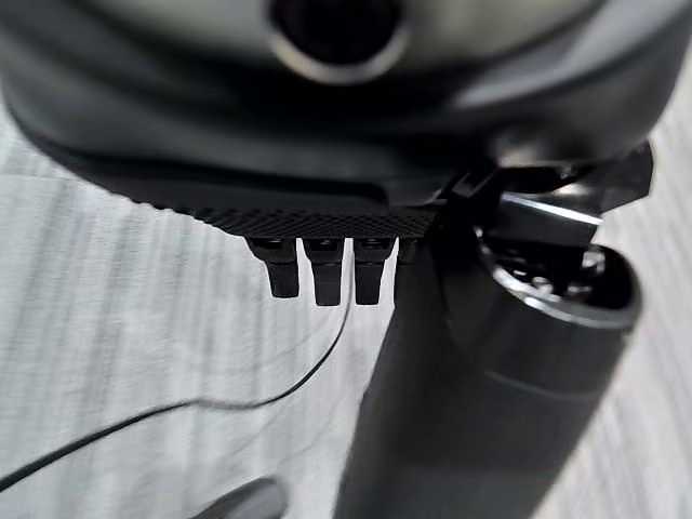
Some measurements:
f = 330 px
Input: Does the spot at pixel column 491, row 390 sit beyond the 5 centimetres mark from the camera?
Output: Yep.
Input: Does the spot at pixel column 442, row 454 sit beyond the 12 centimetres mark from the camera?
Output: Nope.
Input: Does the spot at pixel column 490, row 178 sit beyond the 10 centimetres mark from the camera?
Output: Nope.
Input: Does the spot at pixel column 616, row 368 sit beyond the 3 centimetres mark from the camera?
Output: Yep.
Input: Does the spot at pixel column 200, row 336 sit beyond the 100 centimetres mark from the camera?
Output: Nope.
